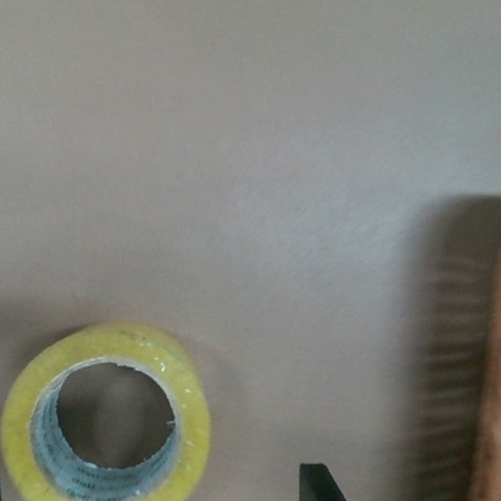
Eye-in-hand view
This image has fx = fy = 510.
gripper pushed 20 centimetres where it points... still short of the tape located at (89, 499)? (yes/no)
no
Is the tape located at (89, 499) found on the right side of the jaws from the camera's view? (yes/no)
no
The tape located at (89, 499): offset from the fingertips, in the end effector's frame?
left by 3.7 centimetres; down by 6.0 centimetres; forward by 9.3 centimetres
